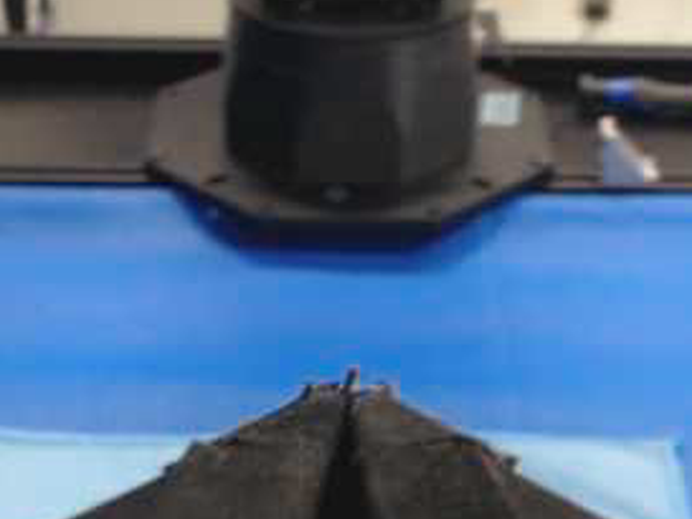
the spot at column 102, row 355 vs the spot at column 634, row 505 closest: spot at column 634, row 505
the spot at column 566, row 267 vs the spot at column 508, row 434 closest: spot at column 508, row 434
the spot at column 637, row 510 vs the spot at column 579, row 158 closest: spot at column 637, row 510
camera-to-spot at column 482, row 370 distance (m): 0.688
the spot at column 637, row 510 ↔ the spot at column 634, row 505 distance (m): 0.004
